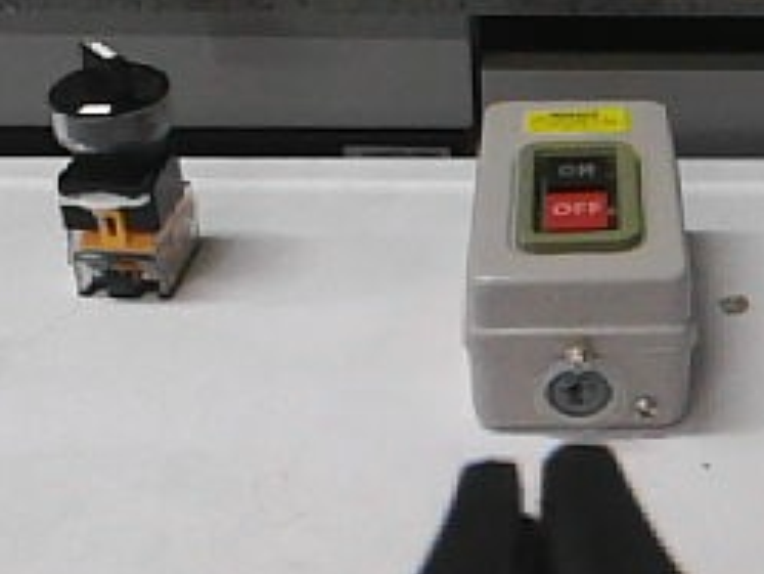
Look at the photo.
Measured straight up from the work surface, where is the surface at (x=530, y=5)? 61 millimetres
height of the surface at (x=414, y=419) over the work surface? 0 millimetres
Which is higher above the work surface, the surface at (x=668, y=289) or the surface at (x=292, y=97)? the surface at (x=668, y=289)
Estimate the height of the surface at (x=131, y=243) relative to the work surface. 21 millimetres
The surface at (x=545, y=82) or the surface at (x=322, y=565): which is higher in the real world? the surface at (x=545, y=82)
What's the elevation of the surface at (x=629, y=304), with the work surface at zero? 42 millimetres
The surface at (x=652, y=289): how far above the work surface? 46 millimetres
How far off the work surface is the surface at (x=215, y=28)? 49 millimetres
